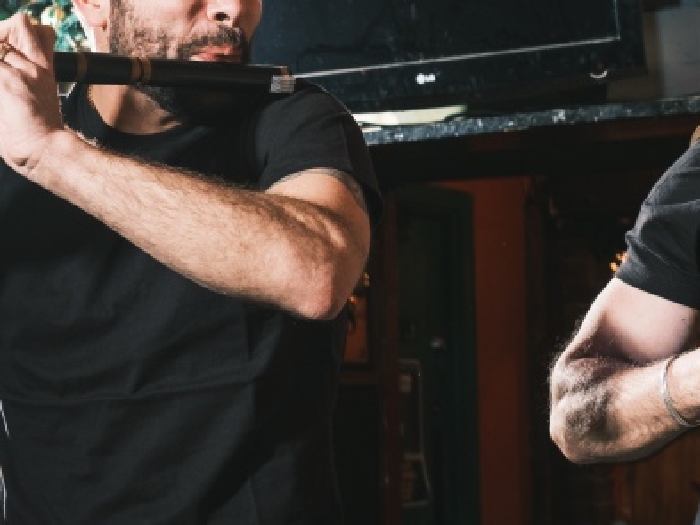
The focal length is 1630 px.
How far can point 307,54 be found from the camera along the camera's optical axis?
4196 millimetres

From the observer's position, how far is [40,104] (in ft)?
6.12

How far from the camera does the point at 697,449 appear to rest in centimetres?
909

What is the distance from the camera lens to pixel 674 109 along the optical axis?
3.71m

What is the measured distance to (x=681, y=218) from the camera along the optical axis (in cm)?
211

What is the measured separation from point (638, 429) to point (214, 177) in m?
0.61

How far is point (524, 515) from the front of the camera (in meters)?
5.97

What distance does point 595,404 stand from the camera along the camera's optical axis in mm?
2064

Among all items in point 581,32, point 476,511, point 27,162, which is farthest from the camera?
point 476,511

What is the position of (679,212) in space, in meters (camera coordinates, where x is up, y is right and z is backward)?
(0.06, 0.43, -2.11)

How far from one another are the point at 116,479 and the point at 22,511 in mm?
159

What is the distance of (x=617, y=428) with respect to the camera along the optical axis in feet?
6.70

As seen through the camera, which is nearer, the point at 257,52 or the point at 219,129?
the point at 219,129

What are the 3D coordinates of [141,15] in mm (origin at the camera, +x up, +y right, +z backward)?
(326, -274, -2158)

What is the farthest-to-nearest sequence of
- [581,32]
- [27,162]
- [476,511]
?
[476,511], [581,32], [27,162]

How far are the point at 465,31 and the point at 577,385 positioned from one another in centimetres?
199

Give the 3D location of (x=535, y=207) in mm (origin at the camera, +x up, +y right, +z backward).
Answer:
(207, 694, -6090)

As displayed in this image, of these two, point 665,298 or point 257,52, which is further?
point 257,52

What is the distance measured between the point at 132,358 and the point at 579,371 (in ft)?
1.88

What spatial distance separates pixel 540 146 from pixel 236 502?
2.41 metres

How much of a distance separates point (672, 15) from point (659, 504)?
5603mm

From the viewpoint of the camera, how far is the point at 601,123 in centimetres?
395

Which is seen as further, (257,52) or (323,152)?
(257,52)
